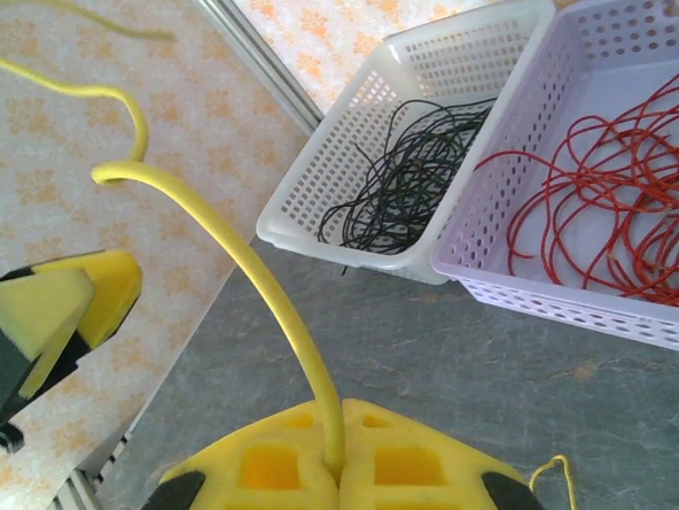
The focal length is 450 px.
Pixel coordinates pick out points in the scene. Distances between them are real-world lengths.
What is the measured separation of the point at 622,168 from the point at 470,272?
190 mm

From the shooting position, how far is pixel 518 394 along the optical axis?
0.364 m

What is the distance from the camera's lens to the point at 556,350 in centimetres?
36.4

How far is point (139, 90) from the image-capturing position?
686 millimetres

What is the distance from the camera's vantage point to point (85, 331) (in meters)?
0.257

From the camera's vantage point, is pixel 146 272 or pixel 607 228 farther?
pixel 146 272

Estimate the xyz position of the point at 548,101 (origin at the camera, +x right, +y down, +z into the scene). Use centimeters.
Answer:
(22.3, -16.3, 47.3)

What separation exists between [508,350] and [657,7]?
0.357m

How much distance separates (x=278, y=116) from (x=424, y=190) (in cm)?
42.5

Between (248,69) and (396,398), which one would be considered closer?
(396,398)

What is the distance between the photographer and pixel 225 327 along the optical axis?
0.660 m

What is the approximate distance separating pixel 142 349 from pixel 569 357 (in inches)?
25.21

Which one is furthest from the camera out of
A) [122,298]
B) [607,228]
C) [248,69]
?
[248,69]

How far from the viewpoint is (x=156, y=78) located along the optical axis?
700 mm

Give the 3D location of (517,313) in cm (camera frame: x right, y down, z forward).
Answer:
(16.1, 5.2, 40.3)

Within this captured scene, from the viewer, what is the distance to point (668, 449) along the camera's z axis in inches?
11.39

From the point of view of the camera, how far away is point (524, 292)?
32.2 cm
